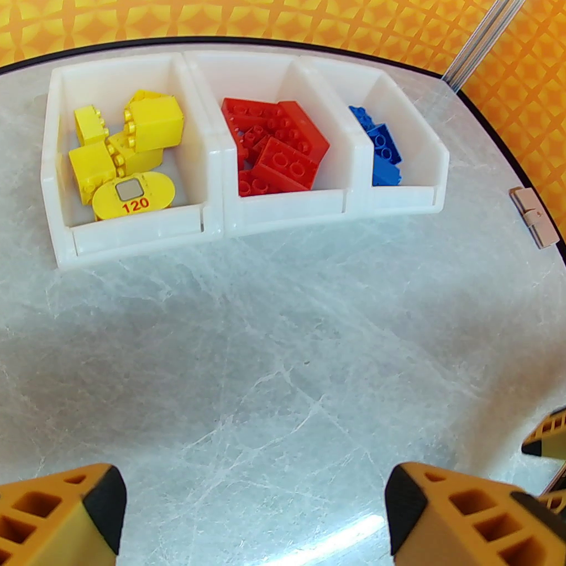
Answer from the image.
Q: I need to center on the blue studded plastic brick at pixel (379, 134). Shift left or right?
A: right
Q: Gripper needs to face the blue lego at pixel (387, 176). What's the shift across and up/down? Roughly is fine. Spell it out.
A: sixteen centimetres to the right / four centimetres up
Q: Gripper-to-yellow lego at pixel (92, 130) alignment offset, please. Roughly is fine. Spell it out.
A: twelve centimetres to the left / eight centimetres up
